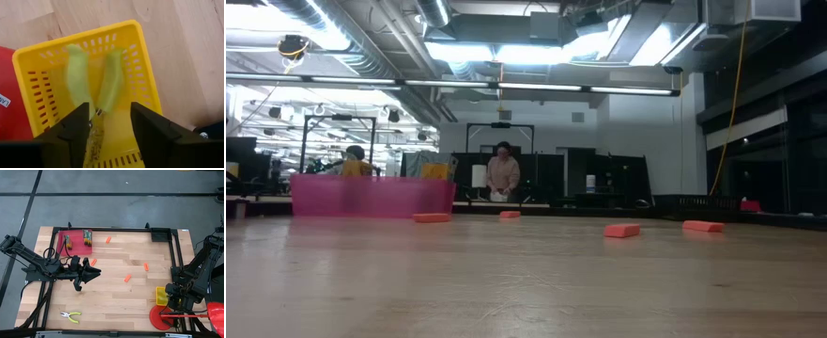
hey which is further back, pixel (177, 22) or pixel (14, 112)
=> pixel (177, 22)
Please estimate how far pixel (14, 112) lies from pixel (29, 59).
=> 0.065 metres
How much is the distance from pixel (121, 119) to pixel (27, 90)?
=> 0.106 metres
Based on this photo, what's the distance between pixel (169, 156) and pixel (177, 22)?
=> 0.171 metres
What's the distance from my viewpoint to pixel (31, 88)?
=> 0.119 metres
